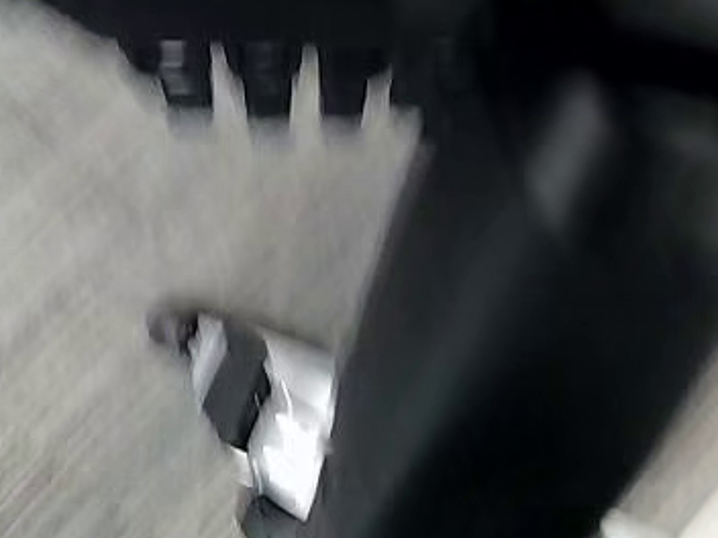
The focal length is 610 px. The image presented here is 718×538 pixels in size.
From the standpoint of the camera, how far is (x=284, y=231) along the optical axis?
0.629 m

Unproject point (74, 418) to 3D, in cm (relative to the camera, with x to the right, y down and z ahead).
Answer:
(-27.4, 14.4, 56.4)

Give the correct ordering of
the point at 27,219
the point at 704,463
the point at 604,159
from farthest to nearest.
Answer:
the point at 704,463 > the point at 27,219 > the point at 604,159

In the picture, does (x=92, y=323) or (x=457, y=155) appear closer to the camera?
(x=457, y=155)

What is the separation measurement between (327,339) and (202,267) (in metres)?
0.148

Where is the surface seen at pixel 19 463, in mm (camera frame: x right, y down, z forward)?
(-321, 184, 548)

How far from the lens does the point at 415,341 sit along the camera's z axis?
6.2 cm

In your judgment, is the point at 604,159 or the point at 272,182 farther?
the point at 272,182

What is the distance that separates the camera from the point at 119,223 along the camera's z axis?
0.584 metres

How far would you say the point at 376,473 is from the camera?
0.066 metres

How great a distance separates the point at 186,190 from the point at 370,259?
20.4cm

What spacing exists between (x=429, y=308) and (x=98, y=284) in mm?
579

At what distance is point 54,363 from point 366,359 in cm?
57.9

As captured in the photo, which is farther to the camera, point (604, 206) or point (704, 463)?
point (704, 463)

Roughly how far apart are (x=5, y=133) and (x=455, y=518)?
0.626 m

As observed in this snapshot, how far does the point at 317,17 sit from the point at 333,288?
1.919 ft

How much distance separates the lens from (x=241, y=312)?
0.613 metres

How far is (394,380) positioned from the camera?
64mm

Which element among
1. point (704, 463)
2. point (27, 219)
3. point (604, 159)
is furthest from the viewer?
point (704, 463)

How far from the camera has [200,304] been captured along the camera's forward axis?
1.976 feet

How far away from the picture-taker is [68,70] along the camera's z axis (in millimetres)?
578

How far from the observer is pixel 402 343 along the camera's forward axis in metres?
0.063

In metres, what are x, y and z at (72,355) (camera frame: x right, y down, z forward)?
(-0.277, 0.083, 0.566)
